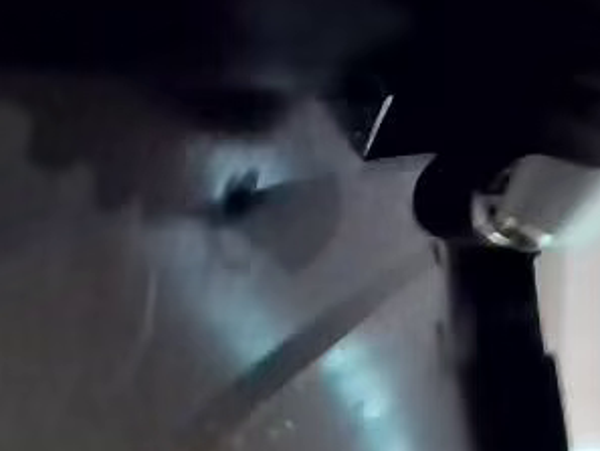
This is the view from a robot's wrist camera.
Along the viewing direction, how far away is pixel (x=350, y=201) (inches)?
Around 6.5 inches
closer one? pixel (x=184, y=181) / pixel (x=285, y=306)
Pixel (x=184, y=181)
Compute the depth of pixel (x=251, y=385) in camera coordinates. (Unit: inches)
Around 5.4 inches
I want to know how far pixel (x=247, y=166) is from pixel (x=61, y=148). (Unit: inches)
Around 1.9 inches
How far does pixel (x=247, y=166) lie from the point of view of this shot (inches)?
Around 5.2 inches
